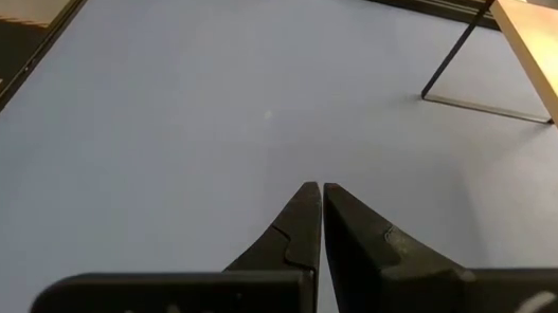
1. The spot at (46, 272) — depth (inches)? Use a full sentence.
The distance between the camera and the spot at (46, 272) comes out to 10.1in.
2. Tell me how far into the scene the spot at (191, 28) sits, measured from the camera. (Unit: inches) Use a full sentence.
In camera coordinates, the spot at (191, 28) has a depth of 17.4in.
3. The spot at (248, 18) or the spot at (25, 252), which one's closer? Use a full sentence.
The nearer to the camera, of the spot at (25, 252) and the spot at (248, 18), is the spot at (25, 252).
